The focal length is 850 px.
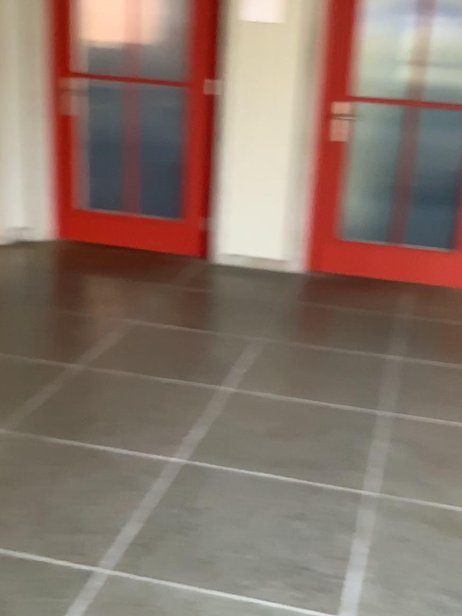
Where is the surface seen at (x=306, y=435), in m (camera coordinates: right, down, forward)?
(0.29, 0.49, 3.24)

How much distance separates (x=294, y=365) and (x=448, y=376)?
28.2 inches

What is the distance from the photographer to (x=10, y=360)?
3.79 m

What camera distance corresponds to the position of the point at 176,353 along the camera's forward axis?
397 centimetres

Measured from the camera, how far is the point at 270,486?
2.86 metres

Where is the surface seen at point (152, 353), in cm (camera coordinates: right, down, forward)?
(-36, 21, 396)

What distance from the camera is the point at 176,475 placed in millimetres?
2900

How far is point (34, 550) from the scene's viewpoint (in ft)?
8.01

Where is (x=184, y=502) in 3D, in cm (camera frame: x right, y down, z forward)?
(-15, 63, 273)

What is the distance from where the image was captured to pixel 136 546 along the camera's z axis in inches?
97.8

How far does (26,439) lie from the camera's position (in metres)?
3.09

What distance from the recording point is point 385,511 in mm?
2753

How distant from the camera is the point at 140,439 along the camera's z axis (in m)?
3.14
